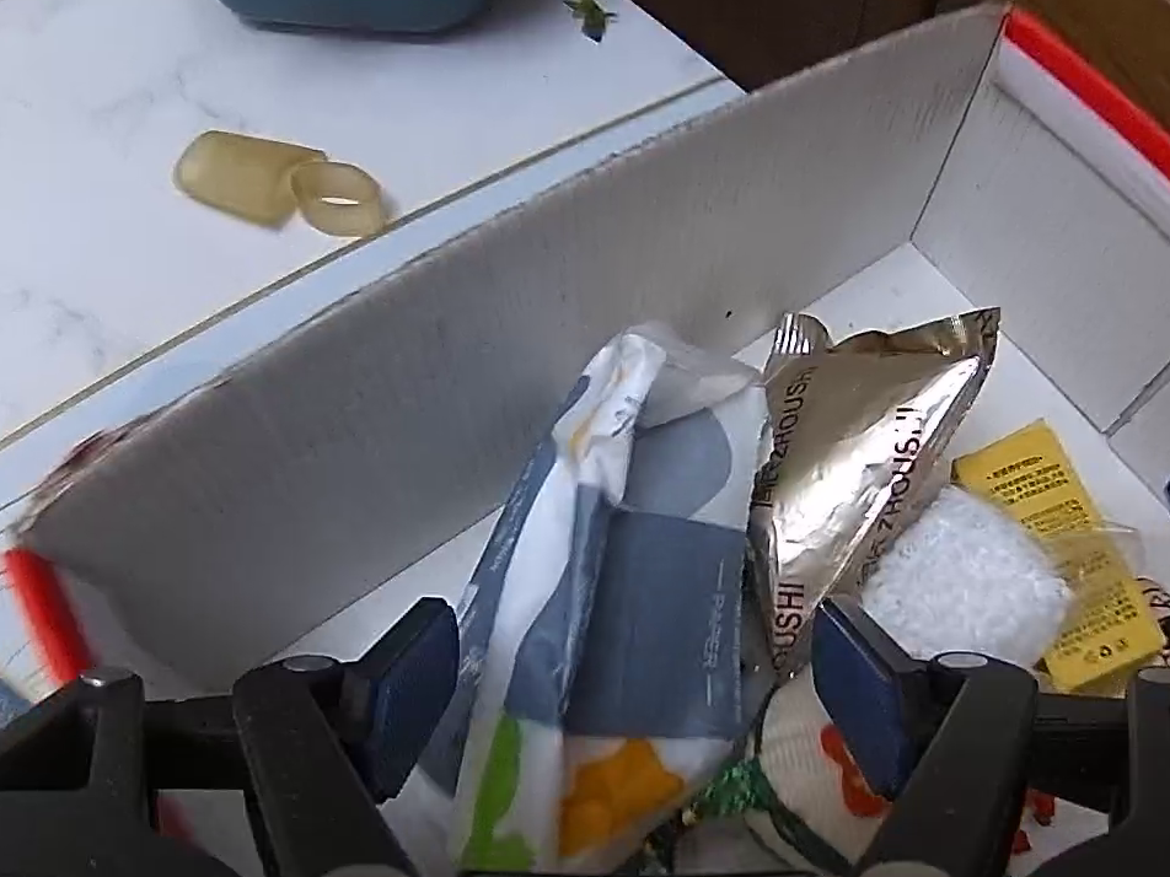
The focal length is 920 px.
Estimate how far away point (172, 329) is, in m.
0.284
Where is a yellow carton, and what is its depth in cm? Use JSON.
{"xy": [1053, 501], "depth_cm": 22.1}
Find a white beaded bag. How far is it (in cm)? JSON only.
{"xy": [967, 586], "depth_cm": 19.7}
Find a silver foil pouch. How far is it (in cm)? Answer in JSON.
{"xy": [853, 440], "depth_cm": 21.6}
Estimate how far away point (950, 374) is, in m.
0.207
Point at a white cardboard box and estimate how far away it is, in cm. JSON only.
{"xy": [744, 216], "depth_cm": 23.1}
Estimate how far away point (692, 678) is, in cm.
18.0
